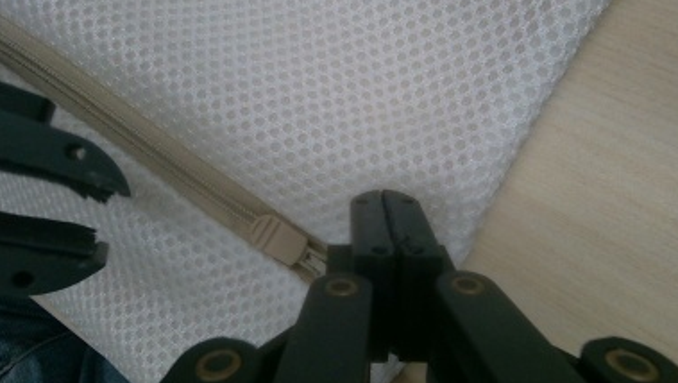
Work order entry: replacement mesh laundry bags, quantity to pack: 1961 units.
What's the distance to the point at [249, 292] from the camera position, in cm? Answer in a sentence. It's roughly 11.7 centimeters from the lens.
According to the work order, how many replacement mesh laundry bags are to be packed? The work order calls for 1961 units to be packed.
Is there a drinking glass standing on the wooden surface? No, there is no drinking glass on the wooden surface.
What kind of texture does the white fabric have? The white fabric has a mesh texture with a regular pattern of small holes.
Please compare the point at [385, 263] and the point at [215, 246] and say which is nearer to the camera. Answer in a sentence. The point at [385, 263] is closest.
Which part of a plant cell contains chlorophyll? The chloroplast
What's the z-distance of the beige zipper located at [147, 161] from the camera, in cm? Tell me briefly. 13.2 centimeters.
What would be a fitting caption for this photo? Black gripper above a zipped mesh bag
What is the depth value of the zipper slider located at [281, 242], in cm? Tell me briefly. About 11.5 centimeters from the camera.
